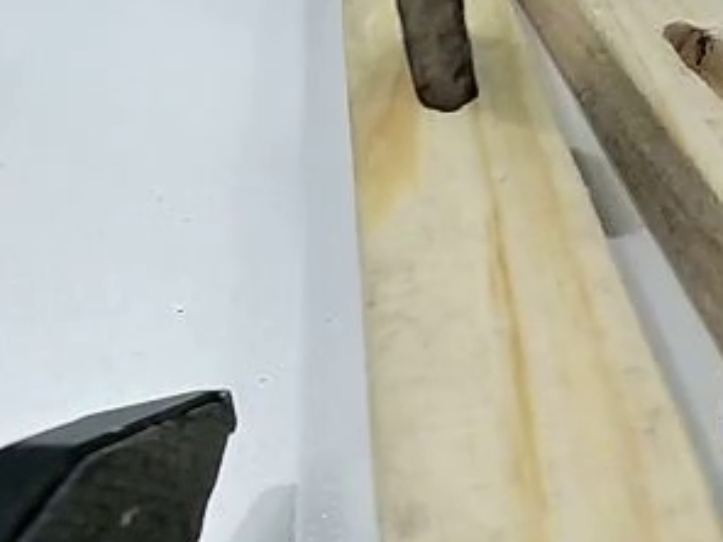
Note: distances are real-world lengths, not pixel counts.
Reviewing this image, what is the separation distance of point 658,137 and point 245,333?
8.2 cm

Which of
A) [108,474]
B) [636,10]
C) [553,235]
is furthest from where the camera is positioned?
[636,10]

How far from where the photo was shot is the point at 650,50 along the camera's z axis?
0.15 metres

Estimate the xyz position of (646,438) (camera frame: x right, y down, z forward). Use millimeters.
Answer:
(33, 19, 81)

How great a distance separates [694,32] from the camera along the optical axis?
153mm

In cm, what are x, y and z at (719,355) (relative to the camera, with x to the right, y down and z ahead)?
(5.9, 1.3, 11.5)

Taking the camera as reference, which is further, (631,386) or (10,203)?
(10,203)

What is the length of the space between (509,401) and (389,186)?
0.04 metres

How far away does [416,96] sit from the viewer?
0.13 m

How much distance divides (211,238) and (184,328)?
2.4 centimetres

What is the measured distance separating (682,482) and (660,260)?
0.215ft

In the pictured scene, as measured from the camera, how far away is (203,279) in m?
0.15

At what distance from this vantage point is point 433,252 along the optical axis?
10.5 cm

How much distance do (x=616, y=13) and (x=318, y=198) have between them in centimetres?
7.4

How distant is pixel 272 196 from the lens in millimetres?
163

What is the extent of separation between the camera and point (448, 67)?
0.423 feet

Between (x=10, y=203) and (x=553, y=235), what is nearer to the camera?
(x=553, y=235)

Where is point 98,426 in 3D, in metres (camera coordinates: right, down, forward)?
(-0.026, 0.016, 0.080)

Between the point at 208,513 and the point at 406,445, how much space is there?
40 millimetres

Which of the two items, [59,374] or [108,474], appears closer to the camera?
[108,474]

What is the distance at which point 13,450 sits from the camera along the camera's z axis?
75 millimetres

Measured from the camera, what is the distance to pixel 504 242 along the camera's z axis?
10.4cm

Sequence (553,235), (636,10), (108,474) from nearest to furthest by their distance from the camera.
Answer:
1. (108,474)
2. (553,235)
3. (636,10)
